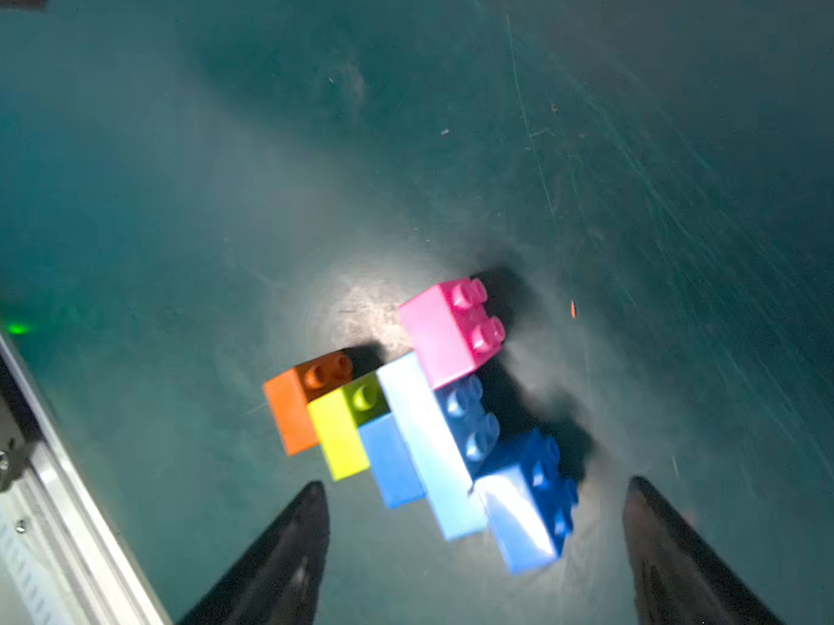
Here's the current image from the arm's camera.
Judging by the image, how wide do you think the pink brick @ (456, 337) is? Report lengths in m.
0.029 m

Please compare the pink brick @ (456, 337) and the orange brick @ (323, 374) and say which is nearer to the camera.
the pink brick

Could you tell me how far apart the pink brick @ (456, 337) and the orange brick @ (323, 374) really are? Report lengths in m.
0.070 m

